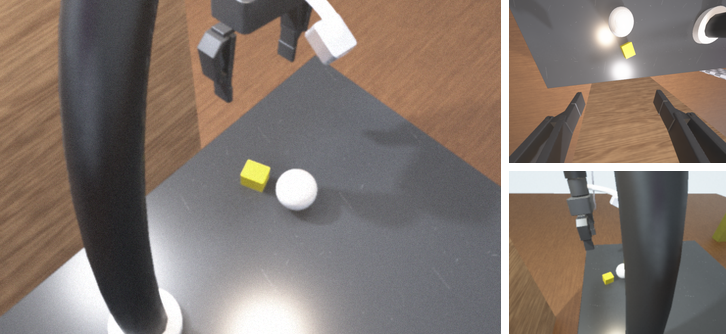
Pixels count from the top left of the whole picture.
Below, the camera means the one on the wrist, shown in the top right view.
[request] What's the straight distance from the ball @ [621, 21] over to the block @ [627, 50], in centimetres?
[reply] I'd say 6.8 centimetres.
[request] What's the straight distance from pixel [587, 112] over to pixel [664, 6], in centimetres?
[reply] I'd say 68.4 centimetres.
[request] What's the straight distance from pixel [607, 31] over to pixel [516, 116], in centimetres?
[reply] I'd say 170.1 centimetres.
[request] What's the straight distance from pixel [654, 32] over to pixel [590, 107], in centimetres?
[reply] I'd say 64.9 centimetres.
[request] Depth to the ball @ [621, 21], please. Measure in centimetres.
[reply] Roughly 17.3 centimetres from the viewpoint.
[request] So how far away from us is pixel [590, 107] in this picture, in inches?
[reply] 27.2 inches, roughly.
